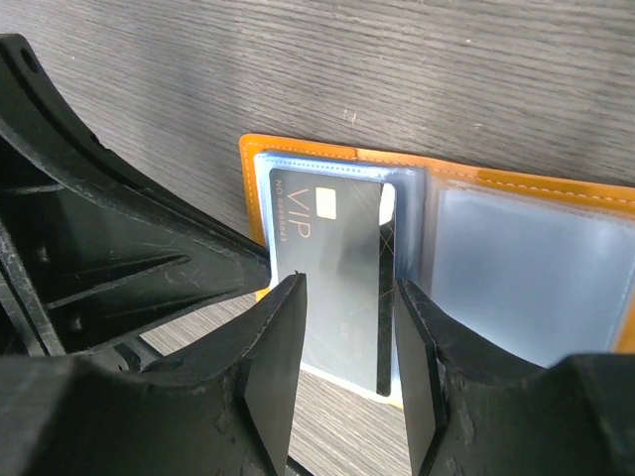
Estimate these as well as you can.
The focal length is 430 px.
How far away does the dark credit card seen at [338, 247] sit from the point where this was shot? About 157 mm
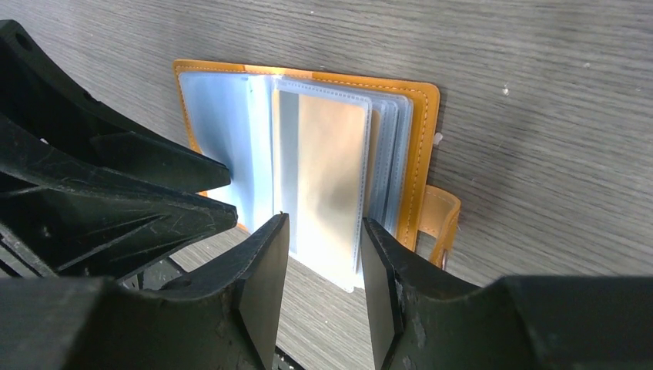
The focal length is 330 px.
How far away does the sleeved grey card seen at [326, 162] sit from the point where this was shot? About 150 mm
